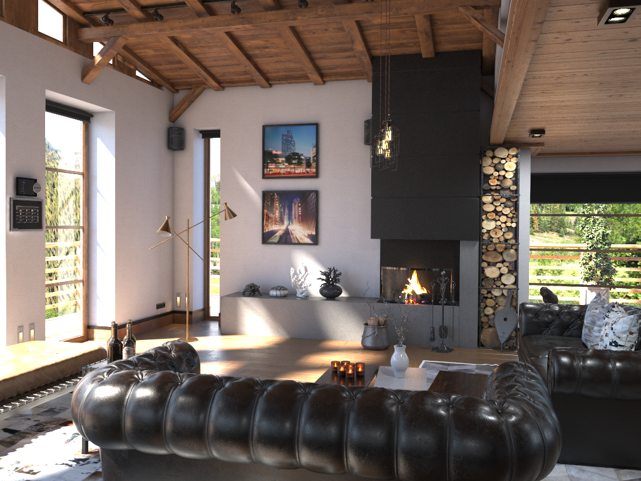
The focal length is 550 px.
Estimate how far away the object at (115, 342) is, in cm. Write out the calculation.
Opposite edges: (114, 321), (114, 361)
Physical size ≈ 27.8 cm
Size in the image = 361 - 321 = 40 px
Depth = focal length * physical size / size in the image = 550 * 27.8 / 40 = 382.2 cm
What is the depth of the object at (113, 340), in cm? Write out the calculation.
Opposite edges: (113, 321), (112, 361)
Physical size ≈ 28.8 cm
Size in the image = sqrt((113 - 112)^2 + (361 - 321)^2) = 40 px
Depth = focal length * physical size / size in the image = 550 * 28.8 / 40 = 396.0 cm
